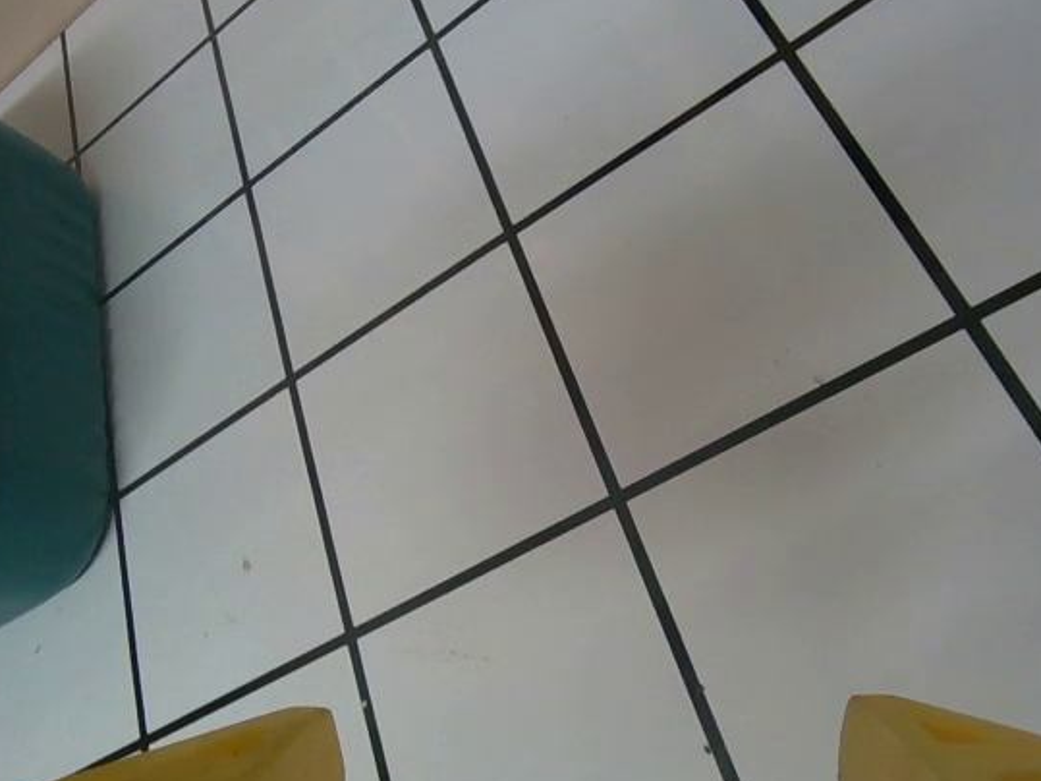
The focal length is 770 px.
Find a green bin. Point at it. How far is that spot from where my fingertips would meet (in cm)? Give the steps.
Where the fingertips would meet: pixel (586, 742), depth ≈ 9.3 cm
Green bin: pixel (31, 466), depth ≈ 27.5 cm
Ahead = object depth - fingertip depth = 27.5 - 9.3 = 18.2 cm
Right of the fingertips ≈ -19.8 cm
Down from the fingertips ≈ -3.2 cm
Distance = √(ahead² + right² + down²) = √(18.2² + (-19.8)² + (-3.2)²) = 27.1 cm
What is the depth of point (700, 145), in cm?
22.9
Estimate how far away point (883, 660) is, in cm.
17.6
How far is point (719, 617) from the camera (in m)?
0.195
